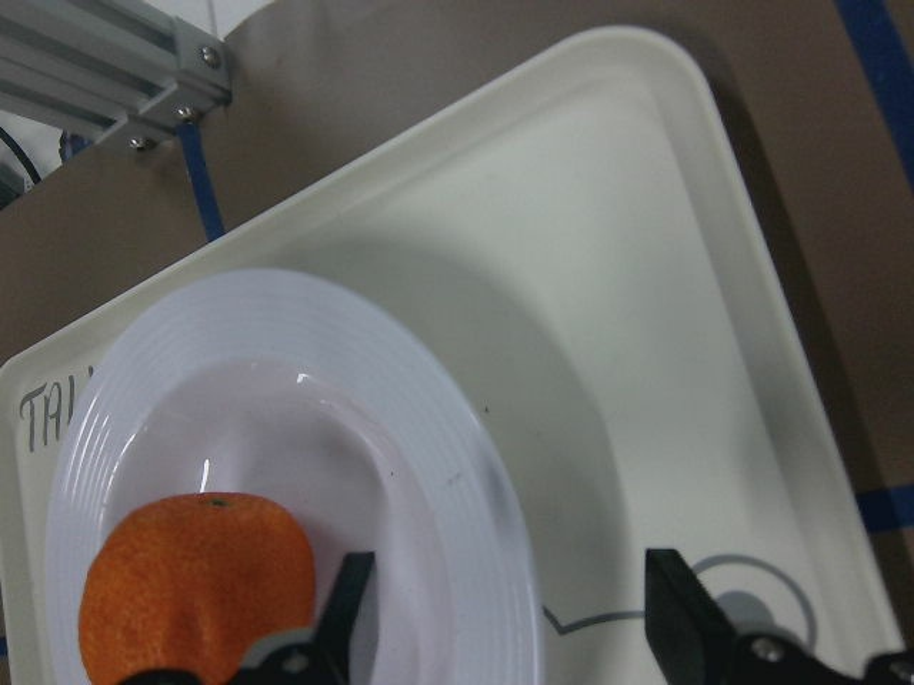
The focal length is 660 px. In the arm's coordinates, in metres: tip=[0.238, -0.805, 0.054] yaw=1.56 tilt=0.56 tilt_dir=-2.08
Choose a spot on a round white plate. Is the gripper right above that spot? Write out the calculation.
Round white plate: at (262, 381)
Spot straight below the gripper: (575, 551)
Gap right in the image ≈ -0.107 m
Gap up in the image ≈ 0.057 m
Image right, in the arm's axes = (cos(yaw), sin(yaw)) = (cos(1.56), sin(1.56)) = (0.011, 1.000)
Image up, in the arm's axes = (-sin(yaw), cos(yaw)) = (-1.000, 0.011)
Move = gap right * image right + gap up * image up = -0.107 * (0.011, 1.000) + 0.057 * (-1.000, 0.011) = (-0.058, -0.106) m
Goal = tip + move = (0.238, -0.805) + (-0.058, -0.106) = (0.180, -0.911) m
Distance to move = sqrt((-0.058)^2 + (-0.106)^2) = 0.121 m
Lined up (within 0.02 m)? 0.121 >= 0.02, so no
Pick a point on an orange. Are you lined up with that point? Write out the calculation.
Orange: at (202, 574)
Spot straight below the gripper: (575, 551)
Gap right in the image ≈ -0.096 m
Gap up in the image ≈ -0.004 m
Image right, in the arm's axes = (cos(yaw), sin(yaw)) = (cos(1.56), sin(1.56)) = (0.011, 1.000)
Image up, in the arm's axes = (-sin(yaw), cos(yaw)) = (-1.000, 0.011)
Move = gap right * image right + gap up * image up = -0.096 * (0.011, 1.000) + (-0.004) * (-1.000, 0.011) = (0.003, -0.096) m
Goal = tip + move = (0.238, -0.805) + (0.003, -0.096) = (0.241, -0.901) m
Distance to move = sqrt(0.003^2 + (-0.096)^2) = 0.096 m
Lined up (within 0.02 m)? 0.096 >= 0.02, so no
